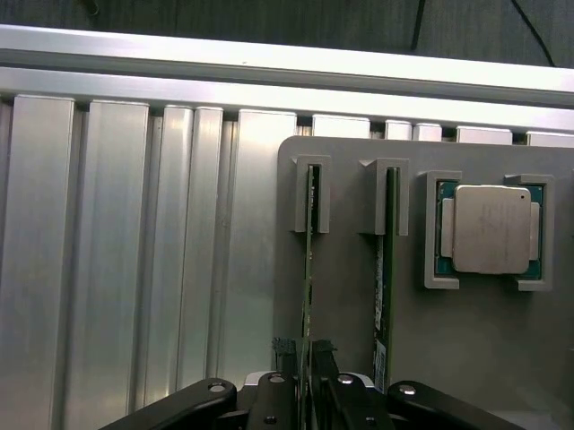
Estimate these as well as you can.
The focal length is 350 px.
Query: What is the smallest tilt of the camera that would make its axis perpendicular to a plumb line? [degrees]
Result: 87
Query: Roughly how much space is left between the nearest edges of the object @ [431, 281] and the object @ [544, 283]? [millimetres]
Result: 28
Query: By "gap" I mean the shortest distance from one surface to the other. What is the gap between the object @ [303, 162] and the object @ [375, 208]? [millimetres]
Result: 19
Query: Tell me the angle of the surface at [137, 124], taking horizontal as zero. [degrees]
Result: 0
